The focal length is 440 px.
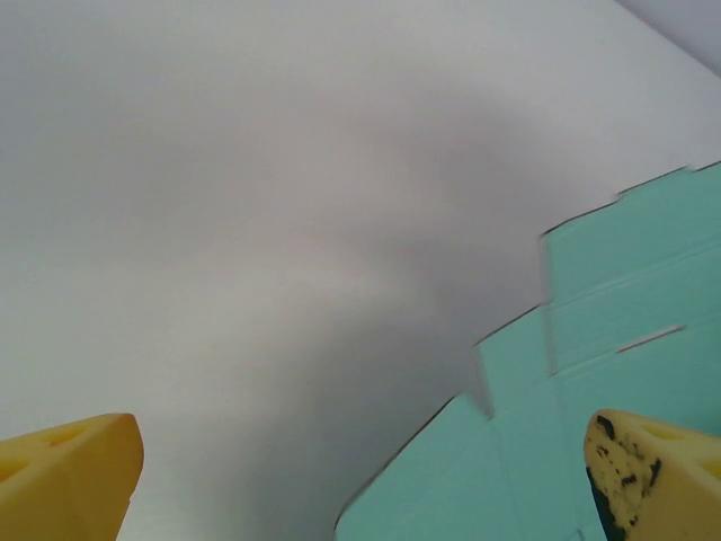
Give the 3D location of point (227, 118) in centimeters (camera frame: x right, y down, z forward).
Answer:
(-7.1, -8.3, 24.3)

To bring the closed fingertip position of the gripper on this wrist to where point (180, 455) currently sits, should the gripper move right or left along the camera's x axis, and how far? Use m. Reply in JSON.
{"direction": "left", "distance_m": 0.084}

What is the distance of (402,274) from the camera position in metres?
0.285

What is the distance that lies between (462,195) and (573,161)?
0.499ft

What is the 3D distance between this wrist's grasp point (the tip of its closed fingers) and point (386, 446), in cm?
18.0

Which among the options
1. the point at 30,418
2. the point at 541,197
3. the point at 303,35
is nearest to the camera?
the point at 30,418

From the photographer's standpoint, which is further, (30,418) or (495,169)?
(495,169)

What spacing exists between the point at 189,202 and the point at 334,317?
0.327 feet

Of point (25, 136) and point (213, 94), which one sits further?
point (213, 94)

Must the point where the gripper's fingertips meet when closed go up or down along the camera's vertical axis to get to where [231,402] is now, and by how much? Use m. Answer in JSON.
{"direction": "down", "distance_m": 0.031}

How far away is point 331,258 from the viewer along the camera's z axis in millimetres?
261

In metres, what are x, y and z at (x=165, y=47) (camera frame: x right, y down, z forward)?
(-0.101, -0.118, 0.232)

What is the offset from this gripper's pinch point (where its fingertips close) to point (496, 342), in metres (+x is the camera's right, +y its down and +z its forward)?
(0.046, -0.010, 0.057)

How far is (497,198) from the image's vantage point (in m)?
0.342

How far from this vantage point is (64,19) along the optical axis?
21.0cm

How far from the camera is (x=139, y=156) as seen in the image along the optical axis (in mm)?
217

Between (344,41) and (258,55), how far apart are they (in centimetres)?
6.5

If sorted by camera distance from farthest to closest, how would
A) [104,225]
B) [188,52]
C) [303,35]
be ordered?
1. [303,35]
2. [188,52]
3. [104,225]

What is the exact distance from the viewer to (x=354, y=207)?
275mm

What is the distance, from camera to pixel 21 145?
19.3cm

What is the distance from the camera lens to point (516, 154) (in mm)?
363

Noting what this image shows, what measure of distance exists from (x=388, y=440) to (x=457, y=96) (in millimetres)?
254

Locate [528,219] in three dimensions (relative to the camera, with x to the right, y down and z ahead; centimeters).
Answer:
(14.0, -4.2, 35.7)

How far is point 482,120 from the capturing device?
34.9 centimetres

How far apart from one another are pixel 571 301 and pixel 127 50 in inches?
9.35

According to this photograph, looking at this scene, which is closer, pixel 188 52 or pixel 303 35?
pixel 188 52

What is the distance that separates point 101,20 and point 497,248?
0.924 ft
